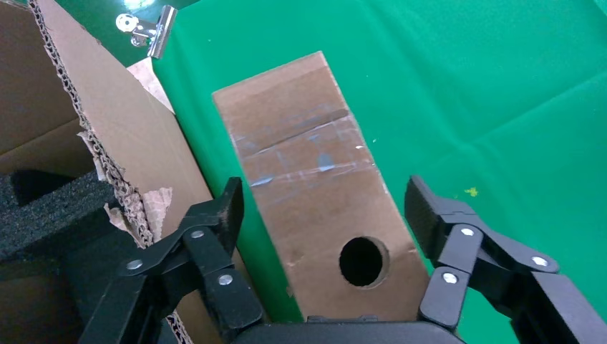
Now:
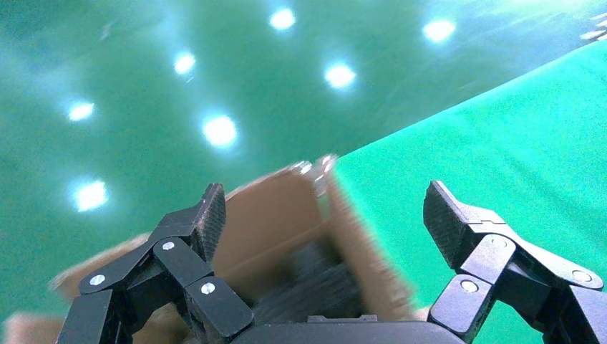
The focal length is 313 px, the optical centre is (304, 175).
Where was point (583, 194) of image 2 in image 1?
[446, 64]
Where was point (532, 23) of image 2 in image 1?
out of view
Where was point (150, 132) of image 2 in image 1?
out of view
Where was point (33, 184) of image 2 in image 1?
out of view
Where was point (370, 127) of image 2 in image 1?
out of view
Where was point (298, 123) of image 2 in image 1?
out of view
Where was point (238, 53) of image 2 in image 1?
out of view
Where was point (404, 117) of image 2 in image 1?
out of view
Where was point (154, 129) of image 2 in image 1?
out of view
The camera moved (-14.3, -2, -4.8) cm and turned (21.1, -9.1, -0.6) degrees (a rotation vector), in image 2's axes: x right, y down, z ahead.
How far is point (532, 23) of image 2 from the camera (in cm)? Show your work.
Same point in image 1: out of view, so can't triangulate
Depth ~ 58.3 cm
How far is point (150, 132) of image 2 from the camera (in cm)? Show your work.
Same point in image 1: out of view, so can't triangulate
Depth ~ 55.3 cm
